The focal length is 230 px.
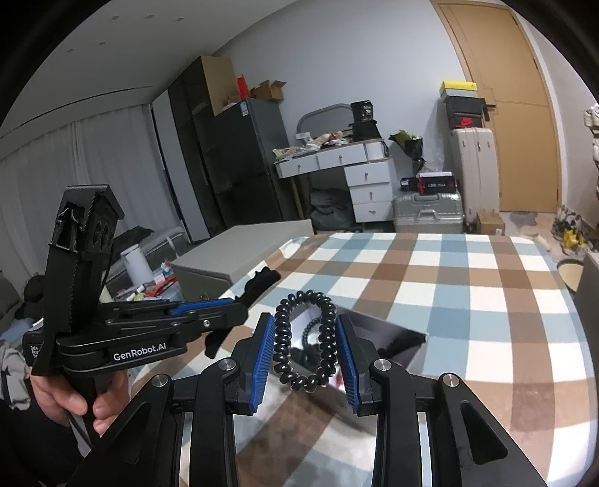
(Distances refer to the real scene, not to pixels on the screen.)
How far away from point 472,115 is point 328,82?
1.341 metres

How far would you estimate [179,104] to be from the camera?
208.4 cm

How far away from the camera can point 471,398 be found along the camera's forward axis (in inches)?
1.98

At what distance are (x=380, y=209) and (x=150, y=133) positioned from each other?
330.2 cm

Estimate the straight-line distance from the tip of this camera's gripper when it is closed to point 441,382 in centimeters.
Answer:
8.2

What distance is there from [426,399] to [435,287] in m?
0.340

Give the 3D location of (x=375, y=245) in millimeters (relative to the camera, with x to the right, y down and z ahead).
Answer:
(175, -36, 561)

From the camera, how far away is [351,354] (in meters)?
0.084

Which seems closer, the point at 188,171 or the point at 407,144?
the point at 407,144

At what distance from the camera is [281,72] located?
1.831 m

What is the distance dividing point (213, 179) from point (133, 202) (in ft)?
4.729

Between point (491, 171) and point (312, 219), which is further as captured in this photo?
point (312, 219)

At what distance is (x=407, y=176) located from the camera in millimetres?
1793

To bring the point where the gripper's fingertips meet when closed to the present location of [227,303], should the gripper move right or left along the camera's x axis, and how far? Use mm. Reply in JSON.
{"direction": "left", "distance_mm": 62}

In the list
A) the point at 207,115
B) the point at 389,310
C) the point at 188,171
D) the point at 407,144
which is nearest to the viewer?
the point at 389,310

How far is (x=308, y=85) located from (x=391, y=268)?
2.217 m

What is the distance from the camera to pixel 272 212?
2.155 metres

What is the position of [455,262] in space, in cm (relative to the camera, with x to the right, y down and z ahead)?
(30.0, 0.3, 39.3)

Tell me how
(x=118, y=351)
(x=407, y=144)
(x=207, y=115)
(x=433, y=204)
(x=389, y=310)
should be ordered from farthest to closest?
1. (x=207, y=115)
2. (x=407, y=144)
3. (x=433, y=204)
4. (x=389, y=310)
5. (x=118, y=351)

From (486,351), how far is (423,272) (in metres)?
0.216

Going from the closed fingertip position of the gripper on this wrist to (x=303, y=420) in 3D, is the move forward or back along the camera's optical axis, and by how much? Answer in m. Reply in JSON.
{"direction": "forward", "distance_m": 0.078}

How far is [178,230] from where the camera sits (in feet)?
5.548

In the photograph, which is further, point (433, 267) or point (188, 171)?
point (188, 171)

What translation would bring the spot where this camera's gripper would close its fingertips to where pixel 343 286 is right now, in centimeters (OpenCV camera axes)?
(7.1, 1.2, 30.6)

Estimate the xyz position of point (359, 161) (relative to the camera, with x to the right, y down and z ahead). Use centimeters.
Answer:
(39.4, -73.0, 156.3)

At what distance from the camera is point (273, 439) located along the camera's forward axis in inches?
7.48

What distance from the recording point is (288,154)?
6.226 ft
